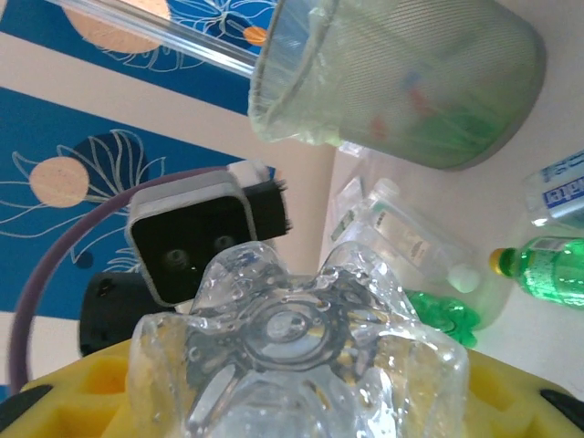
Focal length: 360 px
**How far is the spot at <87, 206> from where the picture was taken (cm)? Return JSON.**
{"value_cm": 71.9}

**From this vantage point, how far off is the spot at <466, 172> (cm)? Return JSON.**
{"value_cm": 48.7}

**distance from the spot at <87, 206> to the spot at <481, 148> (cm)? Return JSON.**
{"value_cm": 70.7}

**Say the depth of the spot at <304, 219>. Give it in cm. Return JSON.**
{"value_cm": 89.5}

**Is the spot at <468, 401> at less than 10 centimeters from the camera? Return JSON.**
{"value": true}

**How far back from the lens is the spot at <127, 324> (cm)? Return JSON.**
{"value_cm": 20.2}

**Give the 3D distance separating the spot at <304, 219> and the spot at <579, 292>. Give it in cm. Return JSON.**
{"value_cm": 64.8}

**The spot at <579, 292> and the spot at <481, 148>: how much farther off is the second one (cm)? Return JSON.**
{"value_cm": 16.5}

